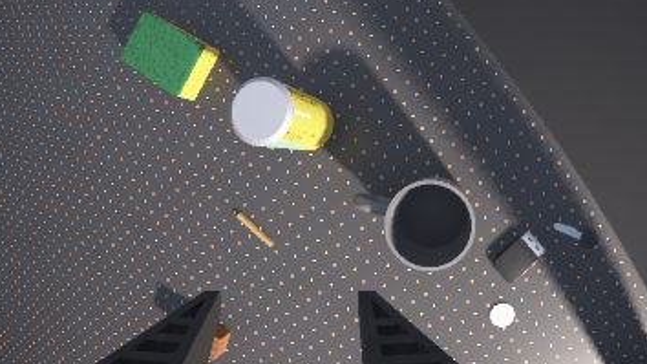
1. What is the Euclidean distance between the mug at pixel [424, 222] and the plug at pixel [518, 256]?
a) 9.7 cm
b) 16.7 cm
a
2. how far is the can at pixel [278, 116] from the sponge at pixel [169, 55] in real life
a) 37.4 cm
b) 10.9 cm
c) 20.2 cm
c
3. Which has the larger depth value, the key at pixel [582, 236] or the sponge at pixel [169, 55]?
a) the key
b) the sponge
b
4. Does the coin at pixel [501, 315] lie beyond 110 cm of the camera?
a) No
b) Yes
a
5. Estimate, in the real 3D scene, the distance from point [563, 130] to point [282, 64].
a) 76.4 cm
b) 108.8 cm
a
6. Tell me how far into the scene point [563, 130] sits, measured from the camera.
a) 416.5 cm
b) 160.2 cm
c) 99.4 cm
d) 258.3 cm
c
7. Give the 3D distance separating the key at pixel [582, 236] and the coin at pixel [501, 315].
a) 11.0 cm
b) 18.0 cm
a
